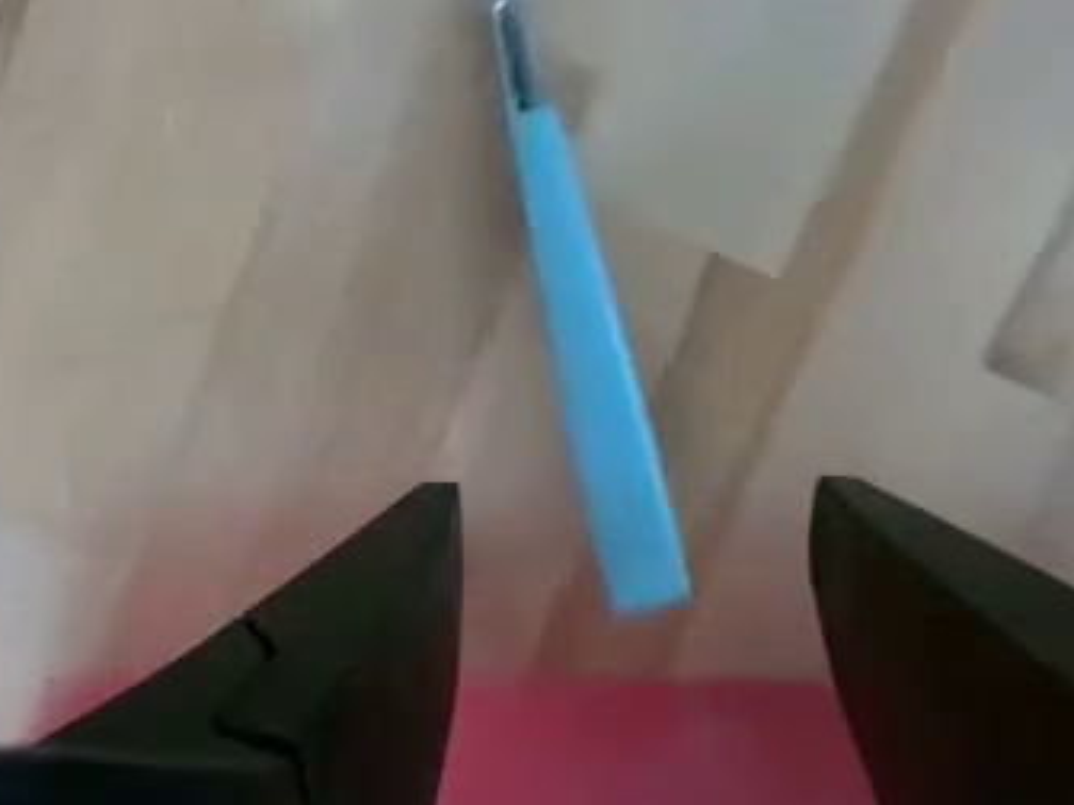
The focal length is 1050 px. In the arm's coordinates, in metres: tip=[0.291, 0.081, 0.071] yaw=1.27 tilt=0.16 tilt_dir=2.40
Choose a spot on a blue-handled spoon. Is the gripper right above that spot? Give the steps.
Blue-handled spoon: pixel (567, 368)
Where the gripper would land: (593, 377)
Error right in the picture: about -0.005 m
Error up in the picture: about 0.002 m
Picture right, in the arm's axes = (cos(yaw), sin(yaw)) = (cos(1.27), sin(1.27)) = (0.296, 0.955)
Picture up, in the arm's axes = (-sin(yaw), cos(yaw)) = (-0.955, 0.296)
Move = error right * picture right + error up * picture up = -0.005 * (0.296, 0.955) + 0.002 * (-0.955, 0.296) = (-0.003, -0.004) m
New position = tip + move = (0.291, 0.081) + (-0.003, -0.004) = (0.288, 0.077) m
Length of the move = sqrt((-0.003)^2 + (-0.004)^2) = 0.005 m
Lined up (within 0.02 m)? 0.005 < 0.02, so yes
